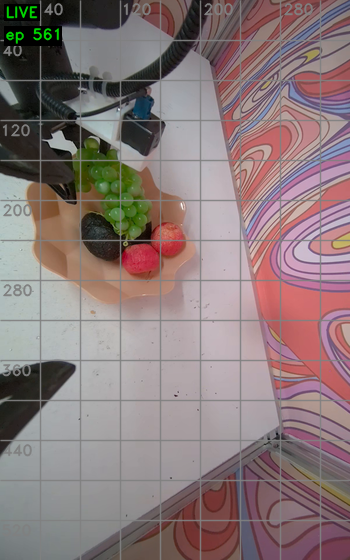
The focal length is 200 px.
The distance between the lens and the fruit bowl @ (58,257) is 11 inches.
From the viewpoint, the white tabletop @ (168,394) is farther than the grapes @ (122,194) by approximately 3 inches.
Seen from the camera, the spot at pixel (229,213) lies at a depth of 21 inches.
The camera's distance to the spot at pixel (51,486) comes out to 10 inches.
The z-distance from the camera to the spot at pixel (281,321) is 20 inches.
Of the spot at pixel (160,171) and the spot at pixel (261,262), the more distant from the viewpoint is the spot at pixel (261,262).
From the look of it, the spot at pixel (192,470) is 14 inches from the camera.
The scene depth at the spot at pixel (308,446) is 18 inches.
